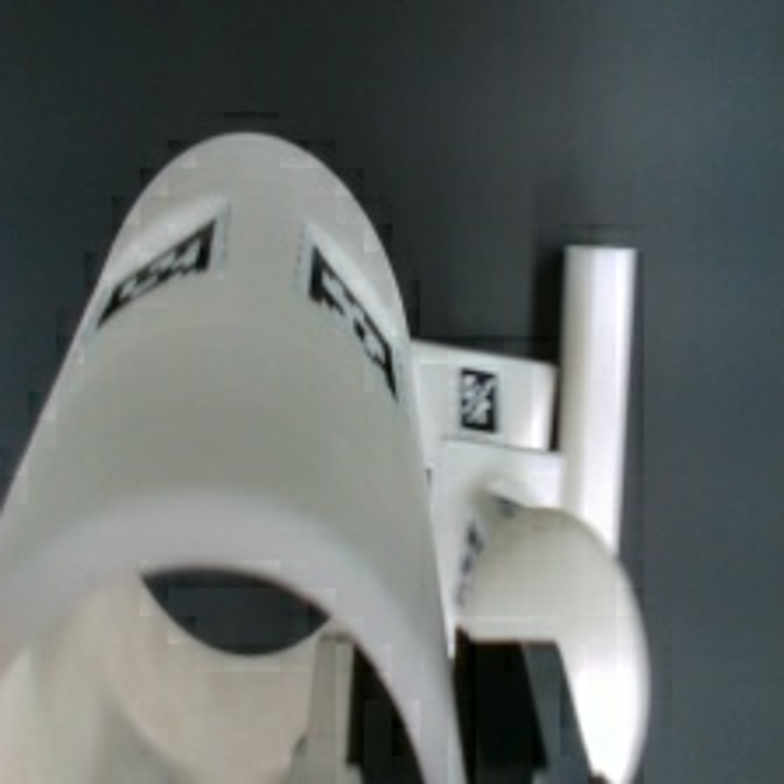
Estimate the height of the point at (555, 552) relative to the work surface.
Its height is 12.5 cm.

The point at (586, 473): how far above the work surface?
It's 3.1 cm up.

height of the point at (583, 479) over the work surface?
Its height is 3.1 cm.

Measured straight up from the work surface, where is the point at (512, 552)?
Its height is 12.0 cm.

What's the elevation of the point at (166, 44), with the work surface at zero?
Its height is 0.0 cm.

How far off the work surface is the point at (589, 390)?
It's 3.1 cm up.

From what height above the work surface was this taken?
The camera is at 28.5 cm.

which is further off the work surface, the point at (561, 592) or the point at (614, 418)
It's the point at (561, 592).

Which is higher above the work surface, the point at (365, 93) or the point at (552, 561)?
It's the point at (552, 561).

